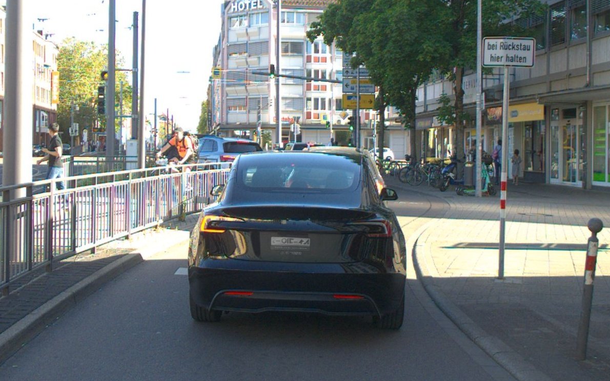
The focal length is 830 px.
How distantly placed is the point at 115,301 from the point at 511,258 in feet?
19.2

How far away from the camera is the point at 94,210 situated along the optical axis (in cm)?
1003

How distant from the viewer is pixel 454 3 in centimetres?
2971

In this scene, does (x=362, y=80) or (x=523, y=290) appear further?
(x=362, y=80)

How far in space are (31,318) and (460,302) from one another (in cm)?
412

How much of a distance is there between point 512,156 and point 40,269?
89.2 ft

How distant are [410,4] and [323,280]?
2388 cm

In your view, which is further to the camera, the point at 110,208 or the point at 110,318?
the point at 110,208

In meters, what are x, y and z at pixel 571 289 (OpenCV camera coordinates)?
(2.80, 0.99, 9.01)

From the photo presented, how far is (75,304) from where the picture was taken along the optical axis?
7.55 meters

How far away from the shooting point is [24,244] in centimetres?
773

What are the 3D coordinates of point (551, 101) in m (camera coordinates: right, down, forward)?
(8.69, -3.01, 29.82)

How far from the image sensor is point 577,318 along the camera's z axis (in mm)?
7529

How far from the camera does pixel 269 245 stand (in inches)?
240

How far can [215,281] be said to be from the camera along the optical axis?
6579 mm

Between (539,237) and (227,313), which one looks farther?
(539,237)

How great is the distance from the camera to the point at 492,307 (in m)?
7.96

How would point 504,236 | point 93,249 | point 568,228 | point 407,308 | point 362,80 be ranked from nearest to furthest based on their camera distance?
point 407,308
point 93,249
point 504,236
point 568,228
point 362,80

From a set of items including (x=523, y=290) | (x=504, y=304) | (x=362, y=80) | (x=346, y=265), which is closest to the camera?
(x=346, y=265)

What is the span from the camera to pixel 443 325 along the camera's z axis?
289 inches

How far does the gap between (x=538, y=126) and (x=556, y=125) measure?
4115 millimetres

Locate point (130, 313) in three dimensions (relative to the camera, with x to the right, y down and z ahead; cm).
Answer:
(-159, 107, 754)

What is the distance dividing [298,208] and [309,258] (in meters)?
0.38
